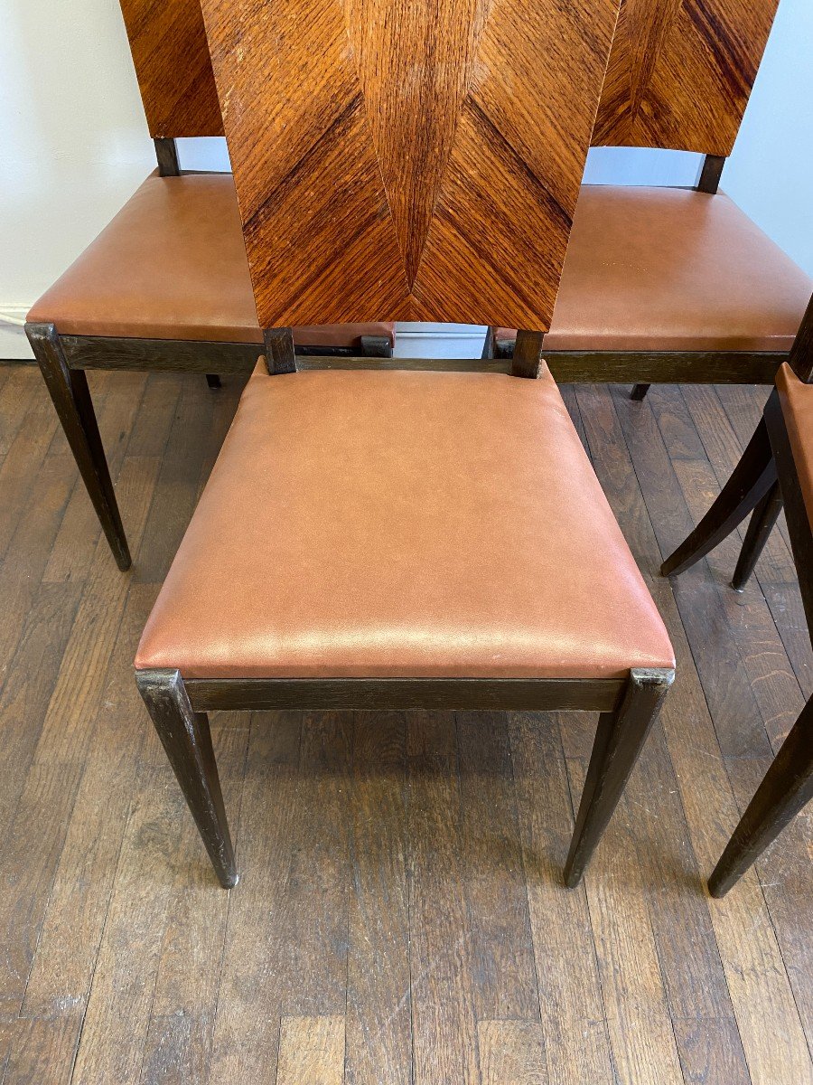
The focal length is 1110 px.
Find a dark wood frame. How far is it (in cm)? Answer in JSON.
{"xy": [405, 693], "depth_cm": 103.4}
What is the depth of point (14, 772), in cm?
137.5
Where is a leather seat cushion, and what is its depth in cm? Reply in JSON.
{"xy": [405, 541], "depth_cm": 104.9}
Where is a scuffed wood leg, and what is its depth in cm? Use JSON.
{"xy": [79, 433], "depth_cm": 146.8}
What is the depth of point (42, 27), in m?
1.61
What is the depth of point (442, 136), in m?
1.09
